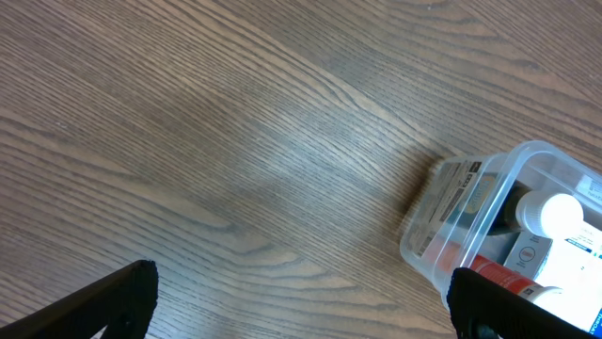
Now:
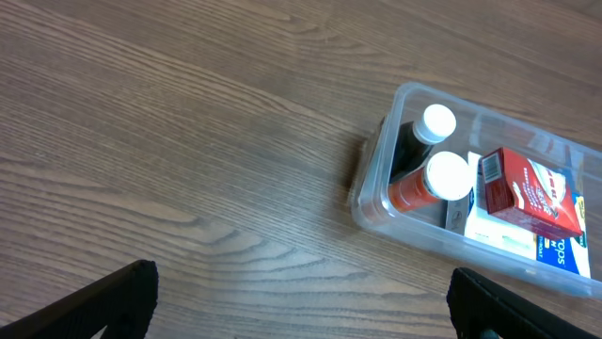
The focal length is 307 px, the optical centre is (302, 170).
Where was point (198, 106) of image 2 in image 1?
[248, 86]
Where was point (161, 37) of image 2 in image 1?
out of view
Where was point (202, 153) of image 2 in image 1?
[246, 150]
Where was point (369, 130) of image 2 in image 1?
[448, 147]
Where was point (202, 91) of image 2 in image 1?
[255, 65]
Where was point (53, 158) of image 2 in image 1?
[76, 132]
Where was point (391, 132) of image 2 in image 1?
[493, 208]
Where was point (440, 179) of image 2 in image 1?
hidden
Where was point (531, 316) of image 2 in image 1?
on the gripper
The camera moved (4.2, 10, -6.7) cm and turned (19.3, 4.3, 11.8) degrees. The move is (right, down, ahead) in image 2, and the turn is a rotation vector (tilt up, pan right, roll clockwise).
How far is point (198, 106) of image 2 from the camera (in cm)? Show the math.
In image 1: (248, 86)
Lens distortion: small
Without the rotation = (248, 86) rotated by (-19.3, -4.3, -11.8) degrees = (220, 205)
Parallax in y = 205 - 106 = 99 px
Pixels from centre = 205 - 170 = 35 px
Depth = (focal length · move down - pixels from centre · move ahead) / parallax = (307 · 10 - 35 · (-6.7)) / 99 = (3070 - (-234.5)) / 99 = 3304.5 / 99 = 33.4 cm
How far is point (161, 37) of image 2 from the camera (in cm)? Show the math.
In image 1: out of view, so can't triangulate
Depth ≈ 35.3 cm
